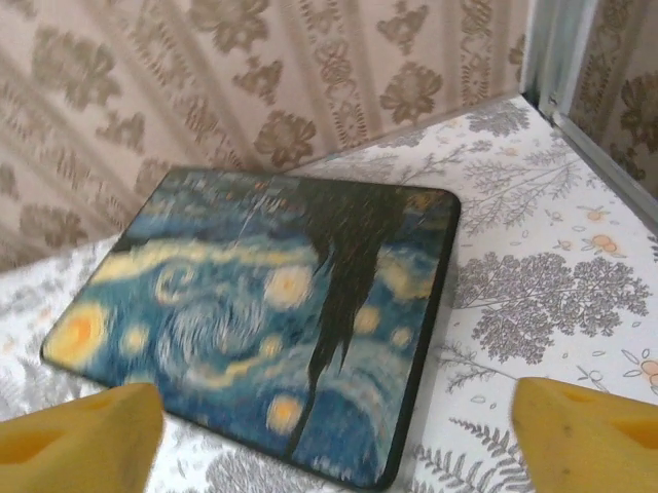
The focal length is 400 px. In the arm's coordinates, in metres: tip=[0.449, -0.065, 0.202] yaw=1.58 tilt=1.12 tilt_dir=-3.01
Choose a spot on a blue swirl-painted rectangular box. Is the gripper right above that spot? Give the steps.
Blue swirl-painted rectangular box: at (272, 300)
Going straight down, the gripper lands at: (398, 471)
Error right in the image ≈ -0.063 m
Error up in the image ≈ 0.094 m
Image right, in the arm's axes = (cos(yaw), sin(yaw)) = (cos(1.58), sin(1.58)) = (-0.009, 1.000)
Image up, in the arm's axes = (-sin(yaw), cos(yaw)) = (-1.000, -0.009)
Move = error right × image right + error up × image up = -0.063 × (-0.009, 1.000) + 0.094 × (-1.000, -0.009) = (-0.093, -0.064) m
Goal = tip + move = (0.449, -0.065) + (-0.093, -0.064) = (0.356, -0.129) m
Distance to move = √((-0.093)² + (-0.064)²) = 0.113 m
Lined up (within 0.02 m)? 0.113 ≥ 0.02, so no
